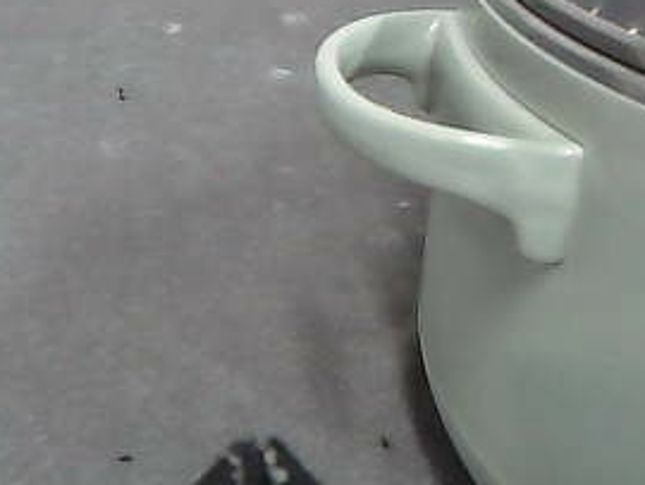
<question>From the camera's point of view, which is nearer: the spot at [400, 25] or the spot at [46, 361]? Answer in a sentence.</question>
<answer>Of the spot at [400, 25] and the spot at [46, 361], nearest the camera position is the spot at [400, 25].</answer>
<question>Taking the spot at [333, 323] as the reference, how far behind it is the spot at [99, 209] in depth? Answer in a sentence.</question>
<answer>Subtracting the depth of the spot at [333, 323] from that of the spot at [99, 209] gives 2.5 inches.</answer>
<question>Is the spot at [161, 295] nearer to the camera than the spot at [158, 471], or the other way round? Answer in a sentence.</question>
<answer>Between the spot at [158, 471] and the spot at [161, 295], the one more in the foreground is the spot at [158, 471].</answer>
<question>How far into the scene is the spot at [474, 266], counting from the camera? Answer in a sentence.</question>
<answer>Seen from the camera, the spot at [474, 266] lies at a depth of 9.3 inches.</answer>
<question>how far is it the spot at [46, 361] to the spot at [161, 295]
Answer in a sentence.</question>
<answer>The distance separating the spot at [46, 361] and the spot at [161, 295] is roughly 1.9 inches.</answer>
